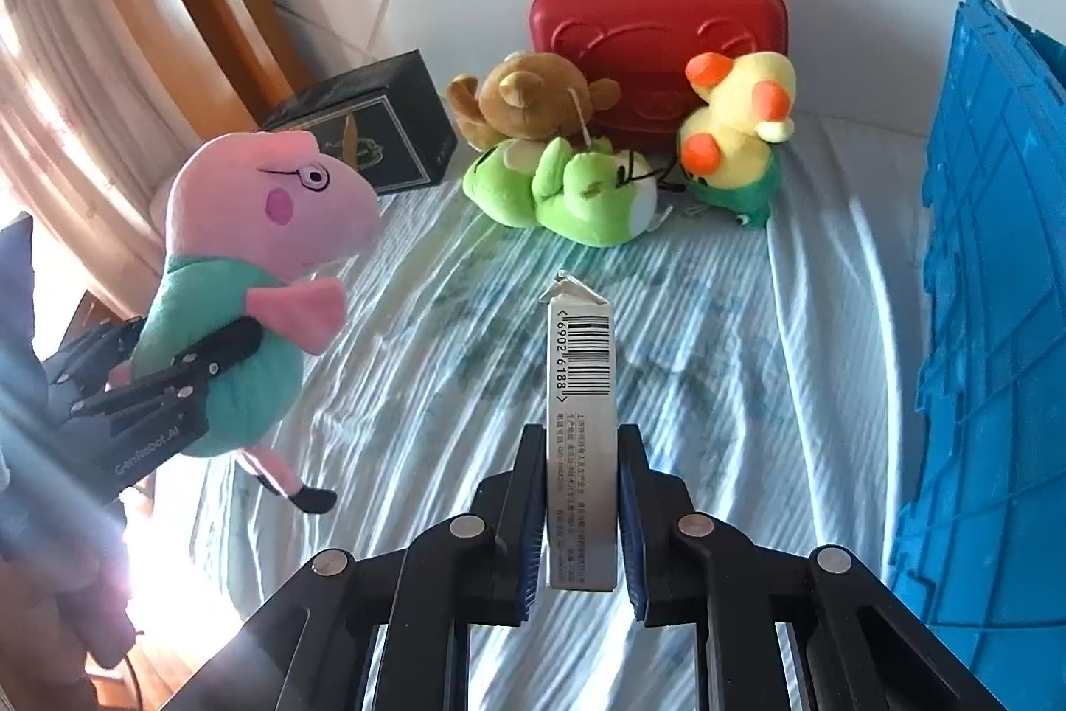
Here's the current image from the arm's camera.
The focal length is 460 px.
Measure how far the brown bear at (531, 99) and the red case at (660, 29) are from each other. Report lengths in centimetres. 15.8
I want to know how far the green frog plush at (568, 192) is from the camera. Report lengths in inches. 16.3
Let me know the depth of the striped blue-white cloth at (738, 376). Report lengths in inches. 15.8
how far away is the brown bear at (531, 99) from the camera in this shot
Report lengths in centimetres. 40.2
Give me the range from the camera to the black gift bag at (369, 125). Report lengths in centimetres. 51.0
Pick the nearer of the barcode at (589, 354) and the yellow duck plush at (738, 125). barcode
